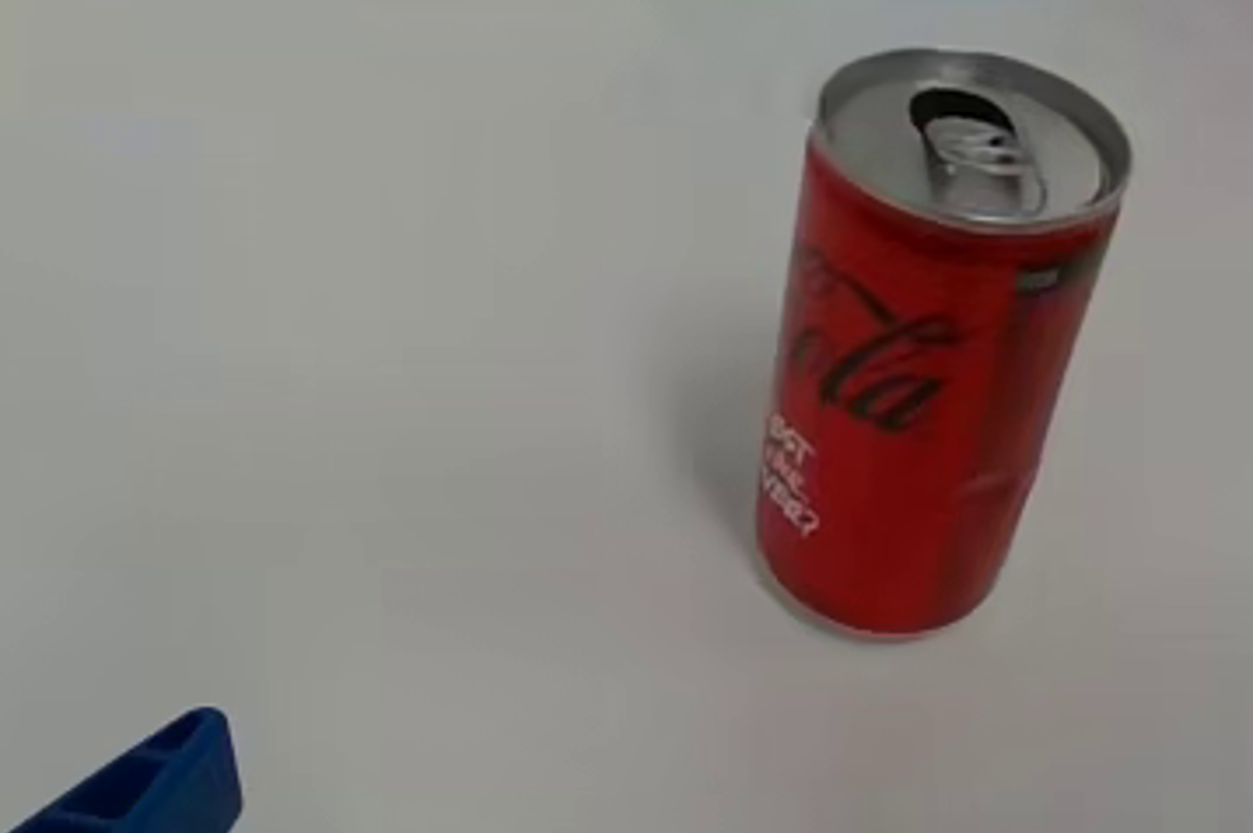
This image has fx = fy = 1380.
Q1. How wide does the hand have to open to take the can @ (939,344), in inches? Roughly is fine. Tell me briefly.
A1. The width of the can @ (939,344) is 2 inches.

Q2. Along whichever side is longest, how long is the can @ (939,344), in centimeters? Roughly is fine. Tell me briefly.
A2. Based on the photo, the length of the can @ (939,344) is estimated at 11 centimeters.

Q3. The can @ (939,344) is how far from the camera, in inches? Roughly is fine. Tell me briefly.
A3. Relative to the camera, the can @ (939,344) sits at a depth of 9 inches.

